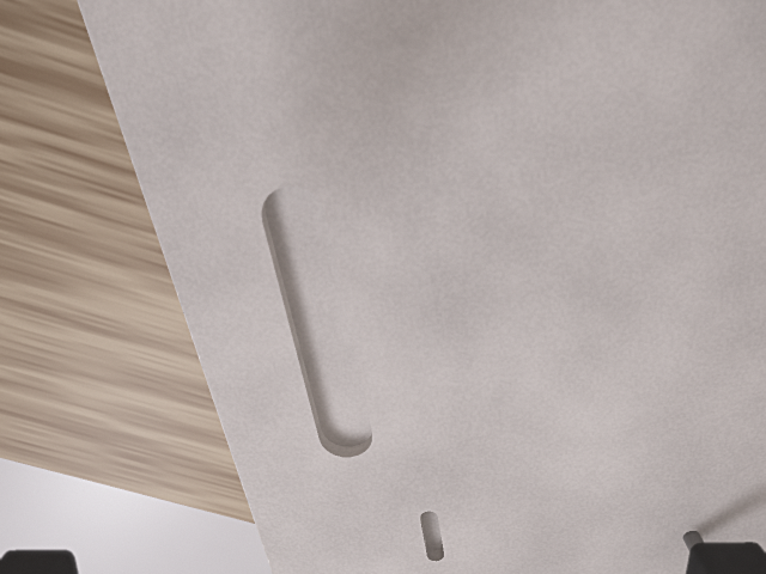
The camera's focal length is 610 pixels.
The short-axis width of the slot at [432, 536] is 0.004 m.
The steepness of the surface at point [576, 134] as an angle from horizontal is 0°.
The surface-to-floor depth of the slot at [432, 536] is 0.004 m.
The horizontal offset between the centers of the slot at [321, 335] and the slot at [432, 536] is 0.063 m.
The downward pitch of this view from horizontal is 65°.
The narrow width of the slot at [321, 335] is 0.013 m.
